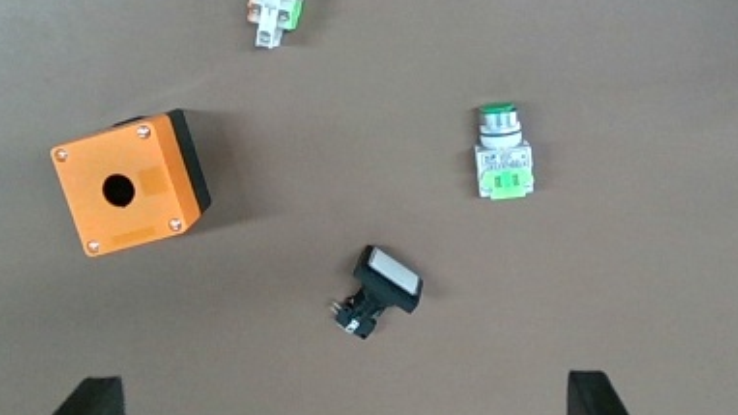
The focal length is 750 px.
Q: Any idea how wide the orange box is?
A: 8.6 cm
